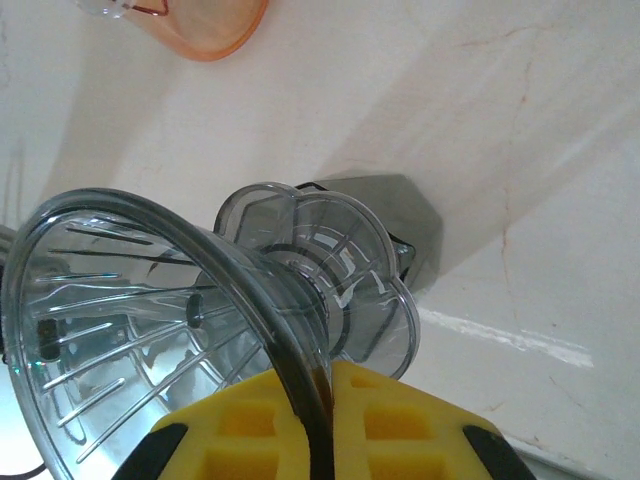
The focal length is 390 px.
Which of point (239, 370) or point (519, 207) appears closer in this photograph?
point (239, 370)

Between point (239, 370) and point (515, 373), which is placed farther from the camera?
point (515, 373)

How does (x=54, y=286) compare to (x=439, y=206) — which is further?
(x=439, y=206)

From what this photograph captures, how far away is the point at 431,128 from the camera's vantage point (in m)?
0.227

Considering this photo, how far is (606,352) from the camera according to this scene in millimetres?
210

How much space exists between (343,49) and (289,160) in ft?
0.254

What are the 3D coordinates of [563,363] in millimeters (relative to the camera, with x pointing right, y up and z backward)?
(139, -70, -220)

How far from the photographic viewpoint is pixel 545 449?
23.2cm

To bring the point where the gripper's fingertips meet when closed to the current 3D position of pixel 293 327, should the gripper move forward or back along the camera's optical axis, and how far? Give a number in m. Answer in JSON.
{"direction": "back", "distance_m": 0.022}

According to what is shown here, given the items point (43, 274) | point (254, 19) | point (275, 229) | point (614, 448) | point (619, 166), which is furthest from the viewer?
point (254, 19)

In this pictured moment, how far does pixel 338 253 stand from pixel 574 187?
13.6 centimetres

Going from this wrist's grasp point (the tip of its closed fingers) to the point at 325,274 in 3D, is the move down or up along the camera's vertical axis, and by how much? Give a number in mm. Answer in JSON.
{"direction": "up", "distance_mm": 20}

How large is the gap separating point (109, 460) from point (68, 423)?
1.8cm

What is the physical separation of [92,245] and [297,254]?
0.073m

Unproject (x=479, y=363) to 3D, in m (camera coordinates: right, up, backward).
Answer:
(0.099, -0.076, -0.240)

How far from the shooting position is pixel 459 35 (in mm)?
212

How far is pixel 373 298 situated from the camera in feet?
0.526

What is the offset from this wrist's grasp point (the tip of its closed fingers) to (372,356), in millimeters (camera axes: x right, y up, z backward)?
(21, -14, -68)

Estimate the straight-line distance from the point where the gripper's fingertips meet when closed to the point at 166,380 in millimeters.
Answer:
74

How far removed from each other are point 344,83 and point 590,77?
0.426 feet

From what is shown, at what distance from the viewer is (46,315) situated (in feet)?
0.401

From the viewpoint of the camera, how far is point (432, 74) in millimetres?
222

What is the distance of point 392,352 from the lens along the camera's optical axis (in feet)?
0.529

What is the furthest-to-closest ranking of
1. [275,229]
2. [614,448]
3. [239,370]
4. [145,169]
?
1. [145,169]
2. [614,448]
3. [275,229]
4. [239,370]

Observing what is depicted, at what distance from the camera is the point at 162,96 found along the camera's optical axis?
1.002 ft

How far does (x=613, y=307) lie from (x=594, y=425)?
70 millimetres

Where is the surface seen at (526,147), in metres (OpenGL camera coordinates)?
(0.111, 0.050, -0.209)
